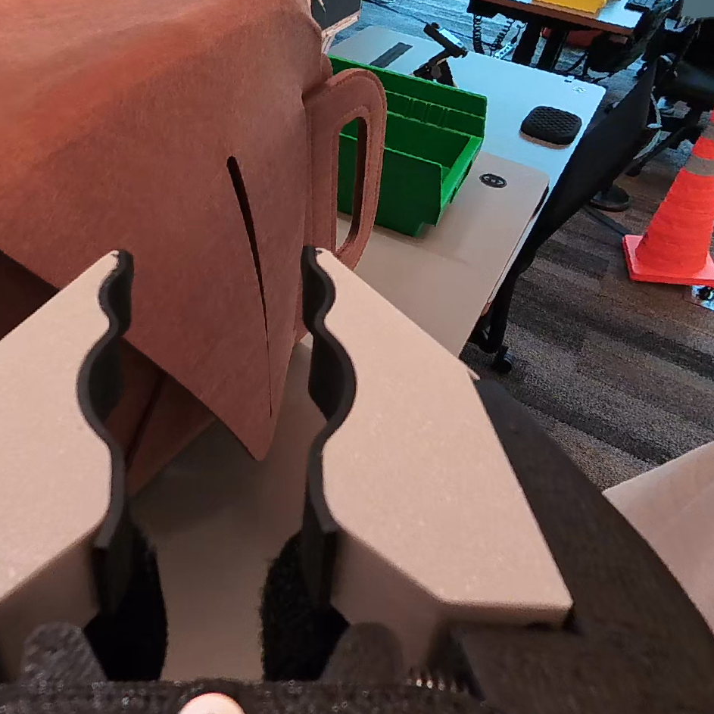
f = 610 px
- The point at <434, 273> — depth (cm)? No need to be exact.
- 69 cm
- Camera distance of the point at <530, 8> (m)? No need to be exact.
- 2.77 m
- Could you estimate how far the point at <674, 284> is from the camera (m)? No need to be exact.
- 2.73 m
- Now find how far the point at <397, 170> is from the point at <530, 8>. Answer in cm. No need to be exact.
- 257 cm
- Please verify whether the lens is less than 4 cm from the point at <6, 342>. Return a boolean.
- False
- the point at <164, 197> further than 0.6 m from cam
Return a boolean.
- False
